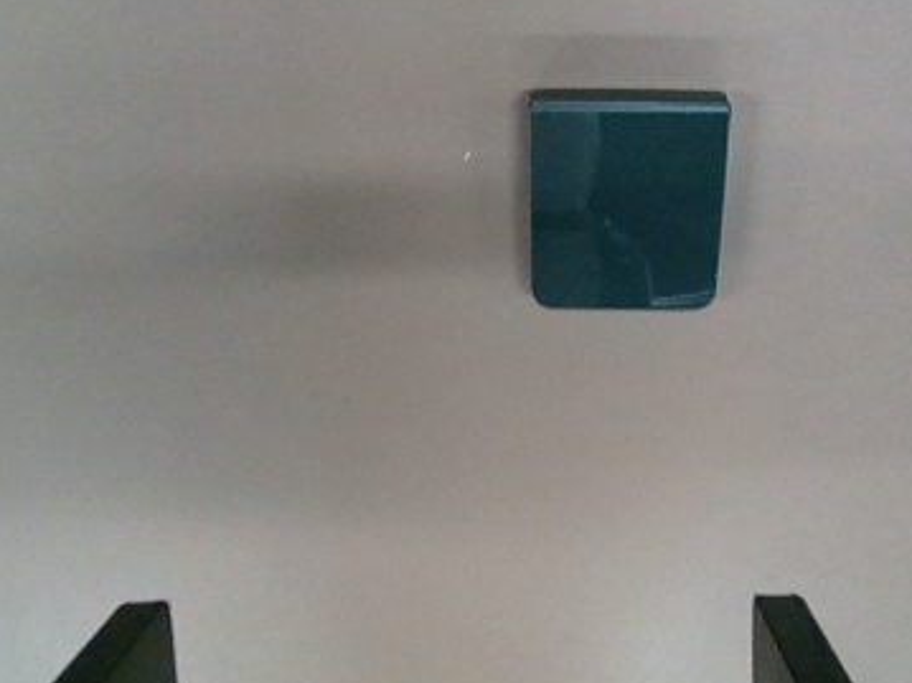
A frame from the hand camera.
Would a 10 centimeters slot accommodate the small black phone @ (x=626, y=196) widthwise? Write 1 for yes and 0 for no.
1
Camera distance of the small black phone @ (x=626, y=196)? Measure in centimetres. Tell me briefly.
The distance from the camera to the small black phone @ (x=626, y=196) is 36.1 centimeters.
